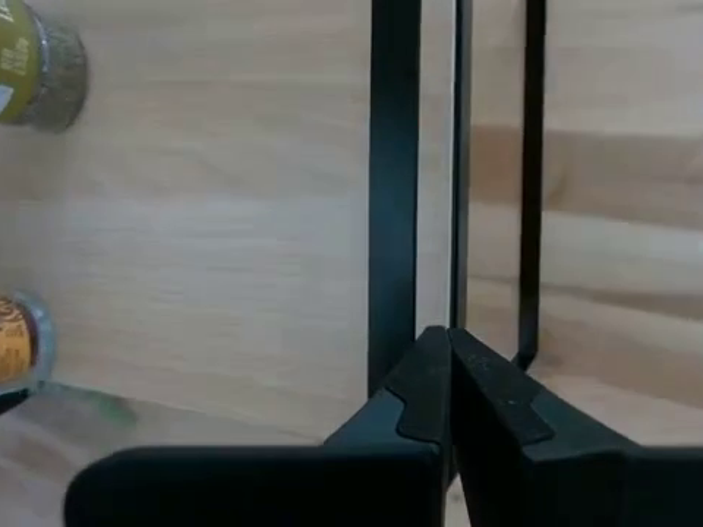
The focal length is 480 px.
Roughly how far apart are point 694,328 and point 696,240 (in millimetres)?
44

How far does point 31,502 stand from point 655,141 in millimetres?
622

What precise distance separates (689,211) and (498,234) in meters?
0.096

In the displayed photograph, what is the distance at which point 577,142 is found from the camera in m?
0.242

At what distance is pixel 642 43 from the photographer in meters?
0.224

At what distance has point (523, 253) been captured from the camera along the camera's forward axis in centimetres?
25.9

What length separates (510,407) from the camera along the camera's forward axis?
6.5cm

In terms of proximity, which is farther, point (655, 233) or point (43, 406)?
point (43, 406)

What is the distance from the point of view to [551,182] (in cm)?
24.9

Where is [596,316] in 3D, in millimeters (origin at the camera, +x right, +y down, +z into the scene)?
(132, 29, 242)

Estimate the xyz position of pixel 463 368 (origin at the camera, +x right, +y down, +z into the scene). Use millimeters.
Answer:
(20, 18, 81)

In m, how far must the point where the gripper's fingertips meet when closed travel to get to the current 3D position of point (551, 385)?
0.181

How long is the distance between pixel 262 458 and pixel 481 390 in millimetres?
46

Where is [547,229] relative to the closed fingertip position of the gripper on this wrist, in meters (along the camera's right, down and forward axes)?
(0.086, -0.038, 0.145)

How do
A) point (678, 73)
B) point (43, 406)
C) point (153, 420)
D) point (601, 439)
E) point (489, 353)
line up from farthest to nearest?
point (43, 406)
point (153, 420)
point (678, 73)
point (489, 353)
point (601, 439)

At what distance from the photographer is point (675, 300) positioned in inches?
8.81

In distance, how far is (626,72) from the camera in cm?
22.8

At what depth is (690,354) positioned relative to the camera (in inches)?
8.74

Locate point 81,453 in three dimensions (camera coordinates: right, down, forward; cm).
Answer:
(-24.6, 17.4, 45.8)

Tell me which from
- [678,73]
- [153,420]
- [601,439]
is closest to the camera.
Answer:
[601,439]

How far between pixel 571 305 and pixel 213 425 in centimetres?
28.1

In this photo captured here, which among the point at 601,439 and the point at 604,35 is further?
the point at 604,35

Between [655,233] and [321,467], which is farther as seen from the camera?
[655,233]

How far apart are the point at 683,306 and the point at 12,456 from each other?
2.000 feet

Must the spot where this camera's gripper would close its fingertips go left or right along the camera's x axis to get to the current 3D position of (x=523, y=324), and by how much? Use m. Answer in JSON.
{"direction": "right", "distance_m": 0.076}

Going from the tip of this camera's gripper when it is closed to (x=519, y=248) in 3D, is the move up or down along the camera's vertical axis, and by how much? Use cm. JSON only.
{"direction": "up", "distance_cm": 2.8}

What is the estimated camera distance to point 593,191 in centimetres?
23.9
